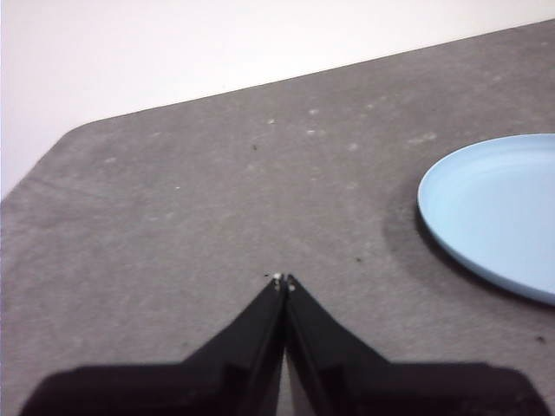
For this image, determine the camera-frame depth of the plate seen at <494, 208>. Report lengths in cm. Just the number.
32.1
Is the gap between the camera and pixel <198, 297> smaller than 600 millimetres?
Yes
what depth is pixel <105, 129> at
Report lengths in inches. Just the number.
27.3
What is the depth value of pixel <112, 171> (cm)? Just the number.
53.8
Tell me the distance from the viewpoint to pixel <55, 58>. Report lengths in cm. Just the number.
69.6
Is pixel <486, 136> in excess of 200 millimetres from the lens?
Yes
